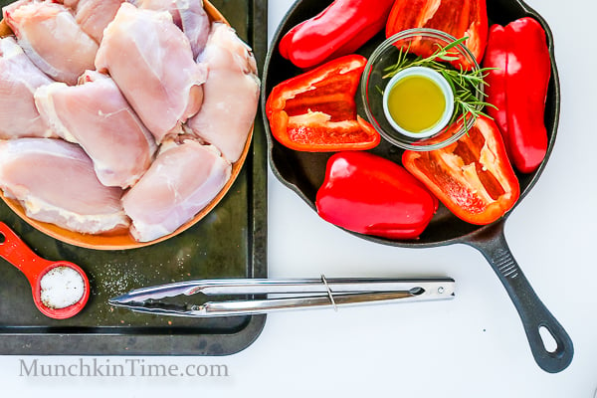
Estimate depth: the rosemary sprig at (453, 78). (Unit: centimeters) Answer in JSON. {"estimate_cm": 76.0}
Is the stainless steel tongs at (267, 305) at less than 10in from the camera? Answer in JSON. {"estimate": false}
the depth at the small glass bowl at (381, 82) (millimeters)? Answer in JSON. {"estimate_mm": 779}
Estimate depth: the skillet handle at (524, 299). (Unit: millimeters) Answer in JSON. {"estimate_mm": 781}
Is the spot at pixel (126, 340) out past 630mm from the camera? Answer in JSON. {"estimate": true}
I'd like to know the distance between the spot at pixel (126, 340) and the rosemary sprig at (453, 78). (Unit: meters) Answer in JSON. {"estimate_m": 0.372}
